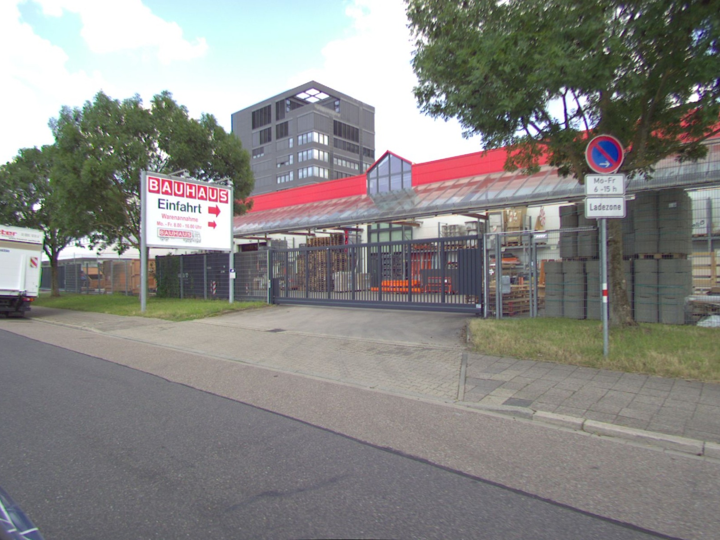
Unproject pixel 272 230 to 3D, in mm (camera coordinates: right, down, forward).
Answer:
(-6913, -3018, 35069)

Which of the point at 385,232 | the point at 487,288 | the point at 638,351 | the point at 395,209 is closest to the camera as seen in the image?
the point at 638,351

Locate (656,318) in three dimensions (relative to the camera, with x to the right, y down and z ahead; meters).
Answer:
(7.05, 1.13, 10.86)

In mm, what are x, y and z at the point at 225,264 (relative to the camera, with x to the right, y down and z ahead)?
(-6732, -260, 22291)

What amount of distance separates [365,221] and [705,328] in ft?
68.2

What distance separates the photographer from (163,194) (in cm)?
1830

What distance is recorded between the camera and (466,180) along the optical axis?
29709 mm

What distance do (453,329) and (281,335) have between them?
14.2 ft

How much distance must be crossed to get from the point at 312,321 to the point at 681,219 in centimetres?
993

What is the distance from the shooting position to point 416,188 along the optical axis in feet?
105

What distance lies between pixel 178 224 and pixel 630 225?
53.6 feet

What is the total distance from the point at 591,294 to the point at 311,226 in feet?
75.1

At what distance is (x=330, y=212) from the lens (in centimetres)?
3407

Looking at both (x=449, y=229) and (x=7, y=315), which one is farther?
(x=449, y=229)

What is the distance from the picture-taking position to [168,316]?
16296 millimetres

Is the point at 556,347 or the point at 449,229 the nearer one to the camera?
the point at 556,347

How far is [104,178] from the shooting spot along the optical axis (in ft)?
60.2

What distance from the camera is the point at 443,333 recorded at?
10.7m

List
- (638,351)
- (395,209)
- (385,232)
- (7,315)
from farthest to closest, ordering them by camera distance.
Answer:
(385,232) > (395,209) > (7,315) > (638,351)

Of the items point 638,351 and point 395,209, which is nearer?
point 638,351

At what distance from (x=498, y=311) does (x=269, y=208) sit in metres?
31.8

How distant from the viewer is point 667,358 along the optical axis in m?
6.70

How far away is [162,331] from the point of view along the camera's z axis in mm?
13218
